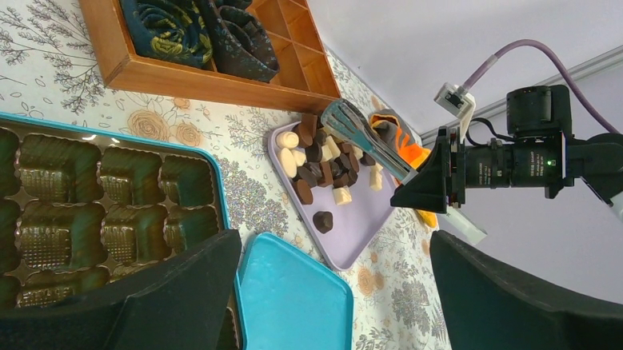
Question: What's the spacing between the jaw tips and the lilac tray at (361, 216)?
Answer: From the end effector fingertips to the lilac tray at (361, 216) it is 43.6 centimetres.

